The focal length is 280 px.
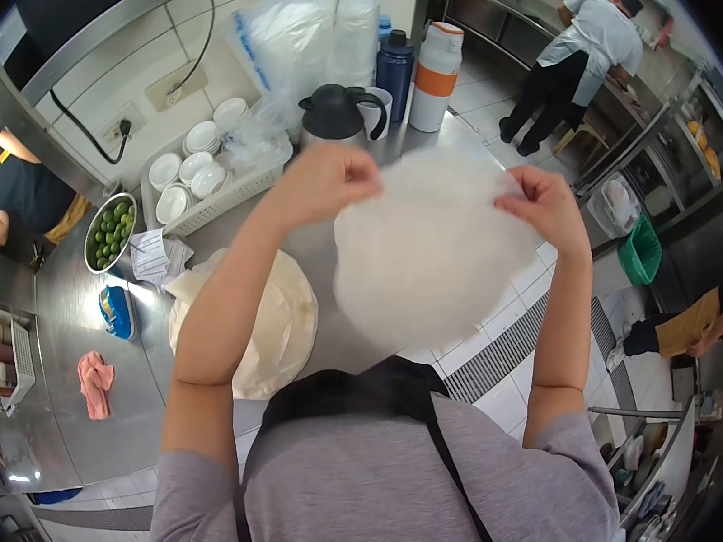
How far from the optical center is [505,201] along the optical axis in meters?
0.257

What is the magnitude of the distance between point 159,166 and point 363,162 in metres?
0.451

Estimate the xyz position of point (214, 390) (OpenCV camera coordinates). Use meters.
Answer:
(-0.147, 0.121, 0.234)

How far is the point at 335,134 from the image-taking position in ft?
1.388

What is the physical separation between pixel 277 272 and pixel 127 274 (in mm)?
377

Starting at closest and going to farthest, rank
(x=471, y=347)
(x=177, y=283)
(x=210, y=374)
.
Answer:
(x=210, y=374) → (x=177, y=283) → (x=471, y=347)

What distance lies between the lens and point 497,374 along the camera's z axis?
1280 millimetres

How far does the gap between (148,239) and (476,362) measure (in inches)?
56.68

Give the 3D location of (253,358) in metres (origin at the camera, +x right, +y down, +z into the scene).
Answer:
(-0.165, 0.134, 0.391)

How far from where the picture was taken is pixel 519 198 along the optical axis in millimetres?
252

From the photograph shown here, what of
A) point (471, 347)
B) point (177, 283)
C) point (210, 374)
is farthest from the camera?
point (471, 347)

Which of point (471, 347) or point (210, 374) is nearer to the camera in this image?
point (210, 374)

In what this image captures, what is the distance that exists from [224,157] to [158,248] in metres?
0.221

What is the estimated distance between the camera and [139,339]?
429 mm

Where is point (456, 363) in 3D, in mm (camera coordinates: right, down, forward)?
(490, 467, 1307)

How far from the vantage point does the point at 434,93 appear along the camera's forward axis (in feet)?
1.575

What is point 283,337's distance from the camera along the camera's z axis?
412 mm

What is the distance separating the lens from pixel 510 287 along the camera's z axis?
1.446m

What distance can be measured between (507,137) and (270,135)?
2.094m

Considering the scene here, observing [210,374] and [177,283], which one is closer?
[210,374]

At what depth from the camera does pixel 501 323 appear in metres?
1.366

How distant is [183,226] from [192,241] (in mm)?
75

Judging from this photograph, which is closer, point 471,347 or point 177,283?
point 177,283
